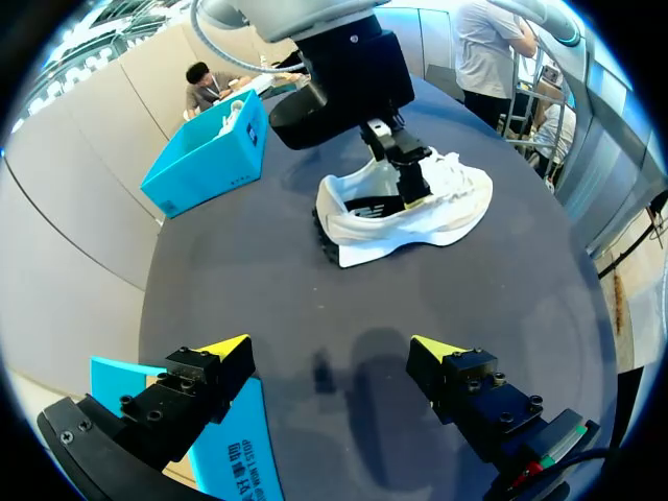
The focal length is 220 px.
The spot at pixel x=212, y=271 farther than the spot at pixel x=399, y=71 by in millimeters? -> approx. 257 millimeters
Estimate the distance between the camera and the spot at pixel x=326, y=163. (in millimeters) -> approx. 443 millimeters
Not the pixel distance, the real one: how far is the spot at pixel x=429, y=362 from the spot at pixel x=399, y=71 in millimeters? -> approx. 176 millimeters
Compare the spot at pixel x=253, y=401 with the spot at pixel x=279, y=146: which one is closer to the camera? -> the spot at pixel x=253, y=401
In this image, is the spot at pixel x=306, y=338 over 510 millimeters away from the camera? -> no
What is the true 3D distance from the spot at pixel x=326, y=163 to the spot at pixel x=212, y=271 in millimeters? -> approx. 317 millimeters
